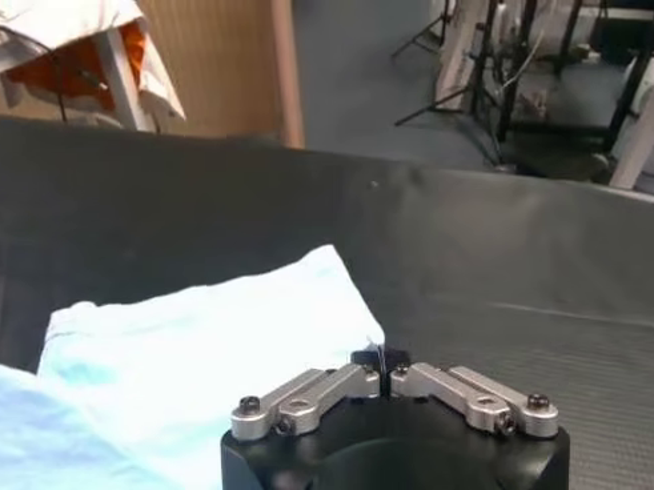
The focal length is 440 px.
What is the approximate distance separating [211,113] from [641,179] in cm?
181.9

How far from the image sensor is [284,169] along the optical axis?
1.195 feet

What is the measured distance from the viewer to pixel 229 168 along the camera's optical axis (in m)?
0.369

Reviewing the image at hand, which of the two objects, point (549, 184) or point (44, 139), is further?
point (44, 139)

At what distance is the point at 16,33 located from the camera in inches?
28.79

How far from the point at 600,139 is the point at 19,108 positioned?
222.0 centimetres

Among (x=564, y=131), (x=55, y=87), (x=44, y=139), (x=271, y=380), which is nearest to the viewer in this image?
(x=271, y=380)

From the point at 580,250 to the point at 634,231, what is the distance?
0.051 metres

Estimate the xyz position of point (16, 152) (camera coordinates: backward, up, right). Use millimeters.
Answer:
(-402, 81, -271)

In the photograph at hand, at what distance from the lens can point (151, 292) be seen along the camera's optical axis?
0.267 metres

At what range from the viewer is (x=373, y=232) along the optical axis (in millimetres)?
300

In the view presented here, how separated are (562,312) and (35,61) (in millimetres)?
1120

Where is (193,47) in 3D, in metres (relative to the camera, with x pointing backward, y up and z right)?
(-1.633, 0.718, -0.481)

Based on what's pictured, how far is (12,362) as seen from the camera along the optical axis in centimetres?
23.4

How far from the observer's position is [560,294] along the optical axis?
0.250 meters

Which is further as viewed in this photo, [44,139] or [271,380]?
[44,139]

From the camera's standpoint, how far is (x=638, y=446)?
18.2 cm

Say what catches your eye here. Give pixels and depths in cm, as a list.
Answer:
- upturned sleeve (229,333): 25.5 cm
